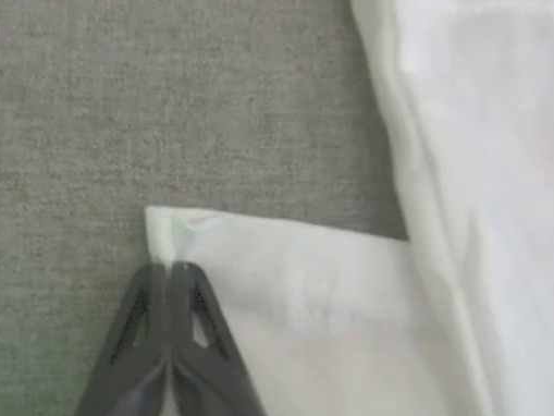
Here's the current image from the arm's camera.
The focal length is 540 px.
Question: What's the z-distance of the point at (x=54, y=288) from the camera (centimetres)?
Answer: 10.2 cm

Question: Could you tell me how far apart the point at (x=54, y=288) and the point at (x=351, y=94) really are (centimetres)?
Answer: 7.9 cm

Question: What's the distance to the point at (x=119, y=204) from the camera position (centimetres)?
Answer: 11.0 cm

Question: Tell me if the point at (x=351, y=94) is nearer to the camera than 7.4 cm. (Y/N)
Answer: N

